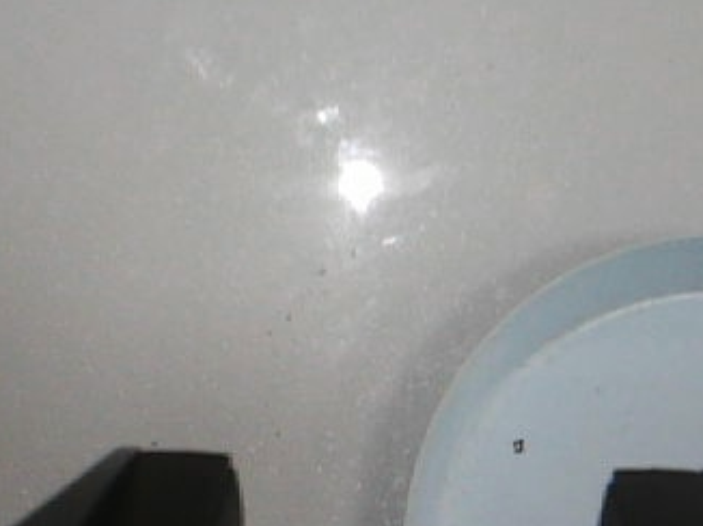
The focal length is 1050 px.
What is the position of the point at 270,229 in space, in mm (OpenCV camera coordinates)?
(-25, -10, 328)

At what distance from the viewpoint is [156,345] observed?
315mm

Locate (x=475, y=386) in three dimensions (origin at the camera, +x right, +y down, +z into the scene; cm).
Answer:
(3.6, 3.6, 30.1)

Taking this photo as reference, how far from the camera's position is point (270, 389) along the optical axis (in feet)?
1.007

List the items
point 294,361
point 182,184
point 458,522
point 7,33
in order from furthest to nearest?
1. point 7,33
2. point 182,184
3. point 294,361
4. point 458,522

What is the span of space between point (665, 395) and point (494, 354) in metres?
0.050

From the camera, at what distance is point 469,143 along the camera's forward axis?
1.098ft

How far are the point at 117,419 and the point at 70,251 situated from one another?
57mm

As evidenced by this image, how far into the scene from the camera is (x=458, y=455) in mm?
294

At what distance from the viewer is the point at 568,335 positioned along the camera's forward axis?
11.98 inches

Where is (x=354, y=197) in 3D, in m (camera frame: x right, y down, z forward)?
(0.001, -0.020, 0.330)

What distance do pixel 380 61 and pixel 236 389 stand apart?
119mm

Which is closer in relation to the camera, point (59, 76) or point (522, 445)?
point (522, 445)

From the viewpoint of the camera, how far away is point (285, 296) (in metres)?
0.318

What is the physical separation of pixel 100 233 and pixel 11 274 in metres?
0.028

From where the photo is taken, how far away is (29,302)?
325 millimetres

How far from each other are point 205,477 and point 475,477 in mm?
191

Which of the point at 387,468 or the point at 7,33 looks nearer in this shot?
the point at 387,468

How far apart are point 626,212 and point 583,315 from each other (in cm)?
3.8

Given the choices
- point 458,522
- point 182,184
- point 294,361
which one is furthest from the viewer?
point 182,184

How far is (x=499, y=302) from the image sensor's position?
0.312 metres

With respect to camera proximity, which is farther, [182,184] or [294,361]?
[182,184]

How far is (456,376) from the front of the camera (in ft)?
0.989
